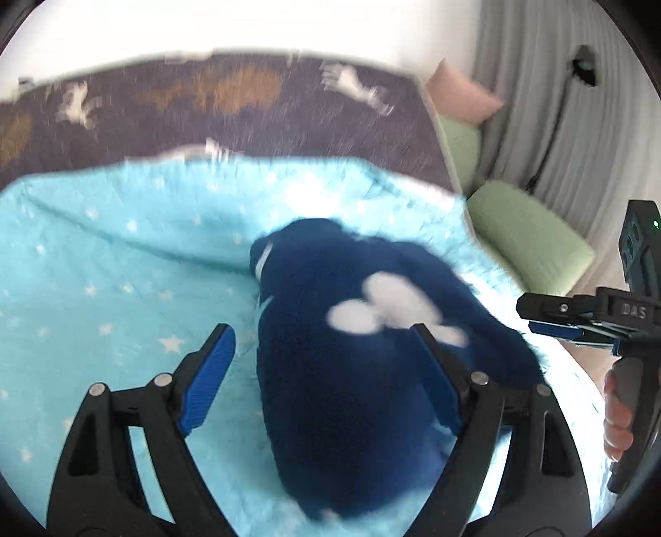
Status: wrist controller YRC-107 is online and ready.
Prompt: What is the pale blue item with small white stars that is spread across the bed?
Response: It is a star-patterned blanket or bed cover.

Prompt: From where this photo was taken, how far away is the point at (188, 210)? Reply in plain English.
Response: Roughly 0.394m from the viewpoint.

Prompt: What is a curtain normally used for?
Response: A curtain is normally used to block light or give privacy at a window.

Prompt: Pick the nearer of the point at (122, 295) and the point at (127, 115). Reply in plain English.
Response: The point at (122, 295) is the nearer one.

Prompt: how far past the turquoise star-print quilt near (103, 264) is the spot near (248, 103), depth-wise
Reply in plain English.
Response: The spot near (248, 103) is farther by 0.249m.

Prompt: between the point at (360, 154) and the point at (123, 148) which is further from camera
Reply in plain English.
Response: the point at (360, 154)

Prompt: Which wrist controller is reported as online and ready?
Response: The wrist controller reported as online and ready is YRC-107.

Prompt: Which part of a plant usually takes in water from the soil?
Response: The roots usually take in water from the soil.

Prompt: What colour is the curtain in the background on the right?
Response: The curtain is grey.

